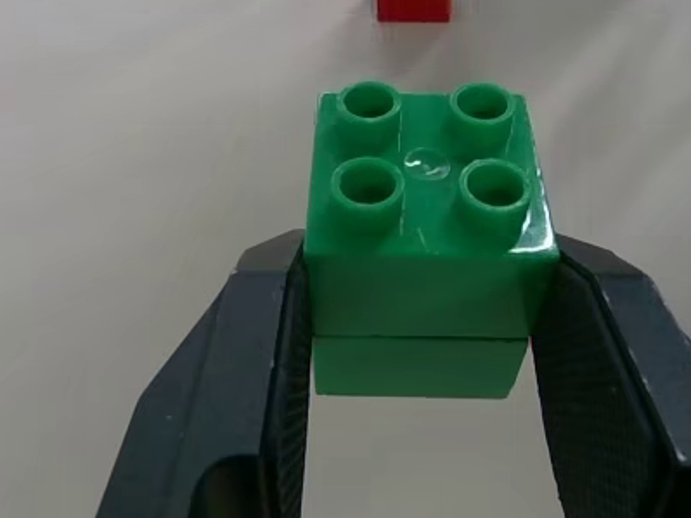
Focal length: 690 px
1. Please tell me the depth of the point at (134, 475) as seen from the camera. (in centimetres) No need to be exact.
It's 6 centimetres away.
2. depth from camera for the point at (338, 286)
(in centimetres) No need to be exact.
Estimated at 9 centimetres.
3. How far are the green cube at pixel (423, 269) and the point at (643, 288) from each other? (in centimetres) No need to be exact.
That's roughly 3 centimetres.
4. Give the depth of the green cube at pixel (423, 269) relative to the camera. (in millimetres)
89 millimetres or so.
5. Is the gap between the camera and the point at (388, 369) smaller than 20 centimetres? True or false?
True.
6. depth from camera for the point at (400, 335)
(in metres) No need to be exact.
It's about 0.10 metres away.
